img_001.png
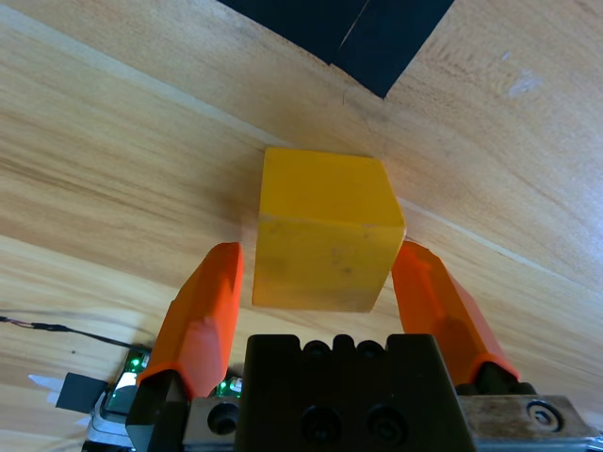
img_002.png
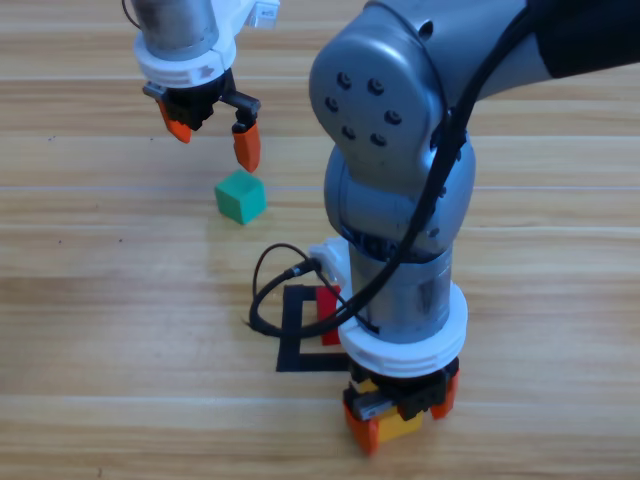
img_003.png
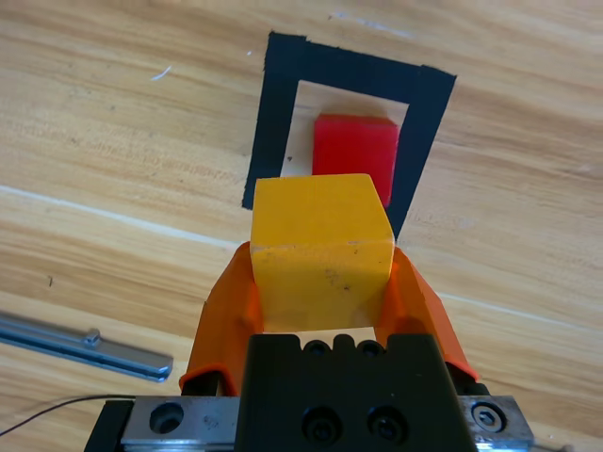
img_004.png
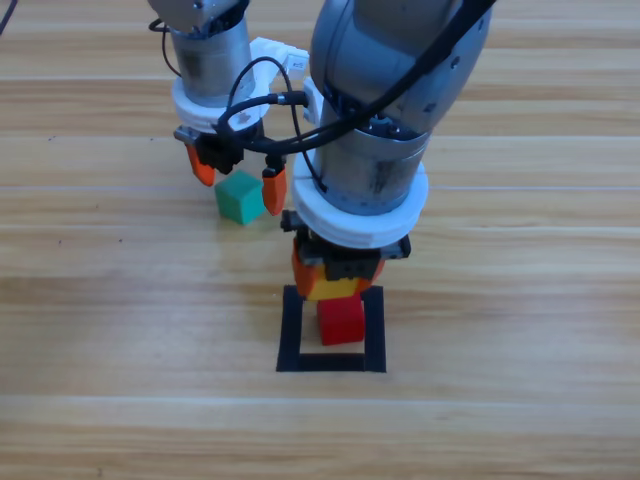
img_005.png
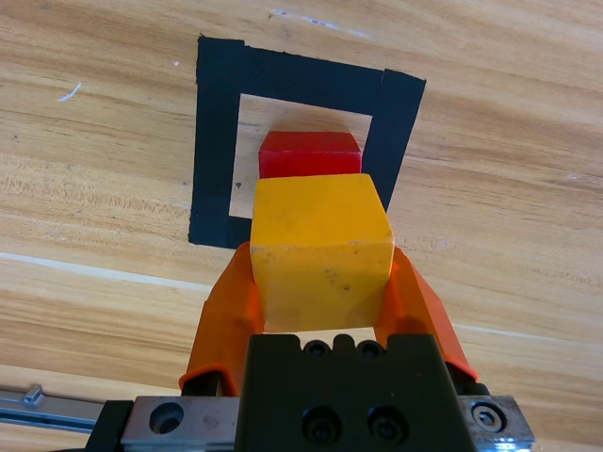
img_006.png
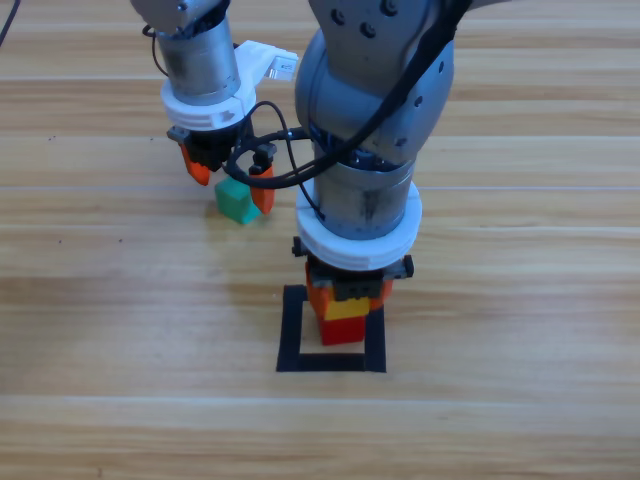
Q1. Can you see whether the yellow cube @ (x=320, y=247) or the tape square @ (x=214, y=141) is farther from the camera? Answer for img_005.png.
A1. The tape square

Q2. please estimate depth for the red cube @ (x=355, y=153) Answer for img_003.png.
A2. 17.7 cm

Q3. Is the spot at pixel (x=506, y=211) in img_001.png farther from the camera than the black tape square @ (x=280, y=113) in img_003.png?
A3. Nope

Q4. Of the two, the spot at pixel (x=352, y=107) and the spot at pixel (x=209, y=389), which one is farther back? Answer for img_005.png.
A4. The spot at pixel (x=352, y=107)

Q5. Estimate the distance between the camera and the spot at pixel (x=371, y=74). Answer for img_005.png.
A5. 16.5 cm

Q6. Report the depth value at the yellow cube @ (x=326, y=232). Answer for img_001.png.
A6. 10.1 cm

